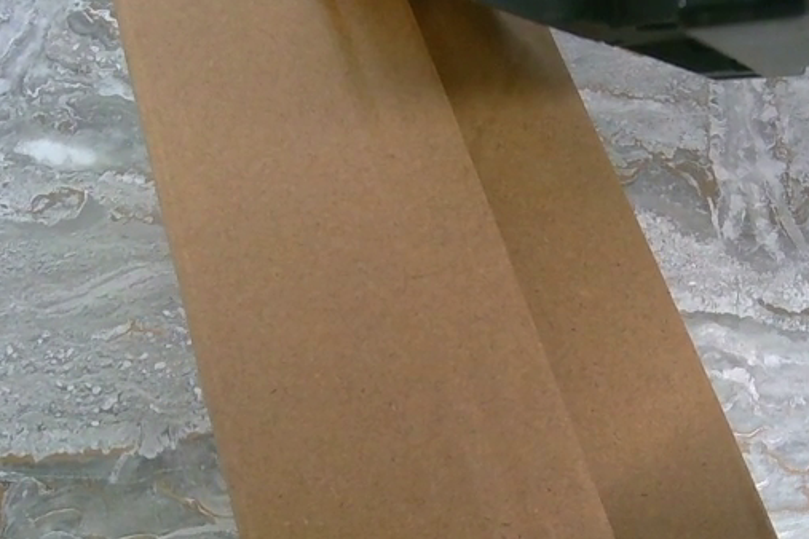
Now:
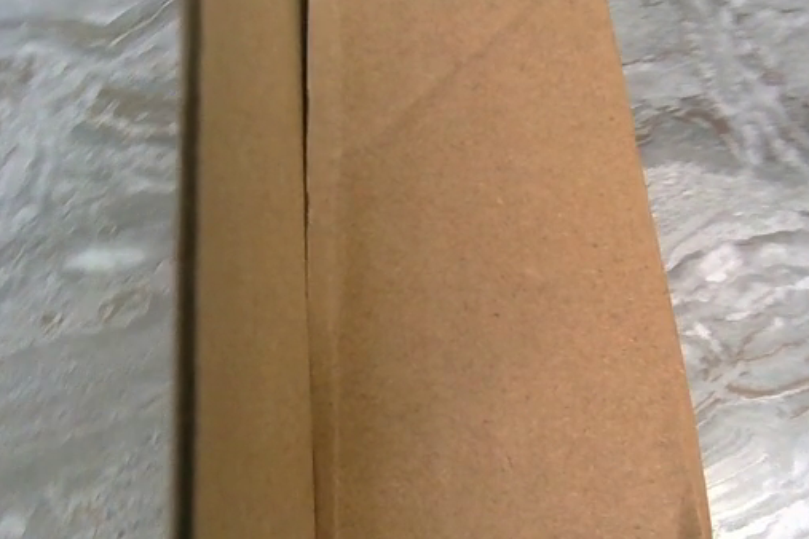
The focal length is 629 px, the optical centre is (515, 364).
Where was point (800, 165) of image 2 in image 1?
[775, 251]
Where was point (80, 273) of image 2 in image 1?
[29, 159]
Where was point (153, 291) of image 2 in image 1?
[91, 197]
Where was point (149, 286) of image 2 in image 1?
[88, 190]
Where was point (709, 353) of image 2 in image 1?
hidden
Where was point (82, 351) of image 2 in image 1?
[4, 236]
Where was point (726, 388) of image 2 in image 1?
hidden
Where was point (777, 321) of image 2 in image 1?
hidden
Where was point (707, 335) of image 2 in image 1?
hidden
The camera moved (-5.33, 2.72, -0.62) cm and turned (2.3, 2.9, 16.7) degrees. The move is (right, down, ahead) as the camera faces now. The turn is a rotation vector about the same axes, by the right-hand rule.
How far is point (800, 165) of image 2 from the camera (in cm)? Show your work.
In image 1: (775, 251)
Lens distortion: small
Corrected for the turn = (775, 251) rotated by (-2.3, -2.9, -16.7) degrees = (699, 215)
Shift in x = 699 - 800 = -101 px
Pixels from centre = 699 - 515 = 184 px
Depth = (focal length * move right - pixels from centre * move ahead) / shift = (629 * (-5.33) - 184 * (-0.62)) / (-101) = (-3352.57 - (-114.08)) / (-101) = -3238.49 / (-101) = 32.1 cm
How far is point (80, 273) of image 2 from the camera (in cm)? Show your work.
In image 1: (29, 159)
Lens distortion: small
Corrected for the turn = (29, 159) rotated by (-2.3, -2.9, -16.7) degrees = (-56, 335)
Shift in x = -56 - 80 = -136 px
Pixels from centre = -56 - 515 = -571 px
Depth = (focal length * move right - pixels from centre * move ahead) / shift = (629 * (-5.33) - (-571) * (-0.62)) / (-136) = (-3352.57 - 354.02) / (-136) = -3706.59 / (-136) = 27.3 cm
